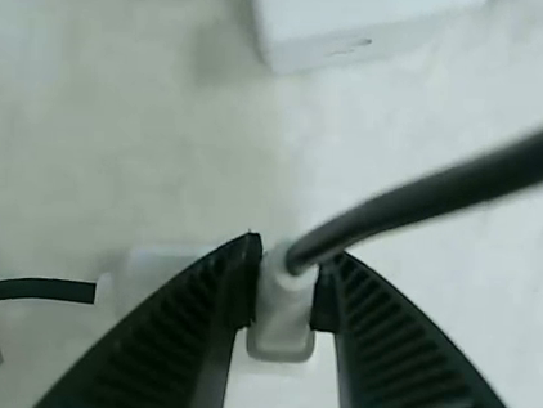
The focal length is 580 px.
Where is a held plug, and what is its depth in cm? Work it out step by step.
Pixel: (277, 323)
Edges: (256, 300), (311, 303)
Apparent size = √((311 − 256)² + (303 − 300)²) = 55 px
Real size ≈ 1.2 cm
Depth = focal length × real size ÷ apparent size = 580 × 1.2 ÷ 55 = 12.7 cm
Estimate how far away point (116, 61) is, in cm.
15.0
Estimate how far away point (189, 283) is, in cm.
11.3
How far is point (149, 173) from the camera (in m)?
0.154
